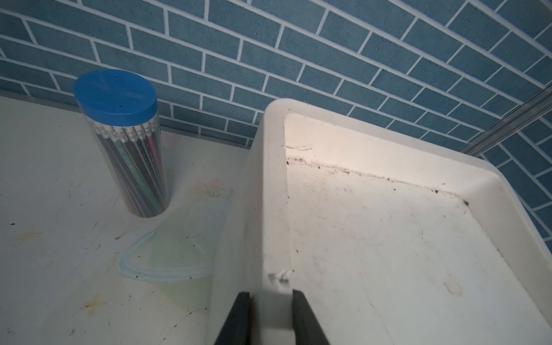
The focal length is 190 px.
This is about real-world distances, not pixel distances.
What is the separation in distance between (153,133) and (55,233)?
22.4cm

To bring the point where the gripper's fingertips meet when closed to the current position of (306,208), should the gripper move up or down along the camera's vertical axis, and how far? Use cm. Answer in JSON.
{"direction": "up", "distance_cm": 3.3}

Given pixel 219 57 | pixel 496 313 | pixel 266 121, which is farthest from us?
pixel 219 57

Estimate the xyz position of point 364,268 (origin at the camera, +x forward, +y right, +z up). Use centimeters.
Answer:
(13.8, 6.8, -5.6)

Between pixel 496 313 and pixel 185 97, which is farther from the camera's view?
pixel 185 97

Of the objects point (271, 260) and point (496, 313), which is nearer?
point (271, 260)

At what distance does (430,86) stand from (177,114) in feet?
1.845

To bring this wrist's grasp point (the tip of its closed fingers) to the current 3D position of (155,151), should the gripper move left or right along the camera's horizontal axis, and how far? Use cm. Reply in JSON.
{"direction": "left", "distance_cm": 14.2}

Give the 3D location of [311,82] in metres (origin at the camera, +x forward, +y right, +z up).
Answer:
(0.400, 0.087, 0.197)

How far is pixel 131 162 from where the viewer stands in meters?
0.228

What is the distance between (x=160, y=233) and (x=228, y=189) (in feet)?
0.474

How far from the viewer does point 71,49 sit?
0.340 m

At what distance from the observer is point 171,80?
1.266 feet

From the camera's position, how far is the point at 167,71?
0.372 meters

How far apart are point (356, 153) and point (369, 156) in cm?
1.4

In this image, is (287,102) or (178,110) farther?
(178,110)

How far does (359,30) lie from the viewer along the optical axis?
33.3 centimetres

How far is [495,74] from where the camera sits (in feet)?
1.323

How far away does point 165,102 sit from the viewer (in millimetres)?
421

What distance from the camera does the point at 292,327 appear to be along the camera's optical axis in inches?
3.04

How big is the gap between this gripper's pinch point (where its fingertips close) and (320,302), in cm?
4.0

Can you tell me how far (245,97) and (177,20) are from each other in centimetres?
16.1

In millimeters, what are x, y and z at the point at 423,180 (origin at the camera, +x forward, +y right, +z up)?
(201, 160, 4)

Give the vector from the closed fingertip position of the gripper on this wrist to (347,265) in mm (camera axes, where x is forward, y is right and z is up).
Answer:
(40, 54, -2)

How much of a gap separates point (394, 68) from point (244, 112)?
319 millimetres

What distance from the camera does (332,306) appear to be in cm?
11.8

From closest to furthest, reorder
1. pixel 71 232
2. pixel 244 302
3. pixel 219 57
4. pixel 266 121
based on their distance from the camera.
pixel 244 302 < pixel 266 121 < pixel 71 232 < pixel 219 57
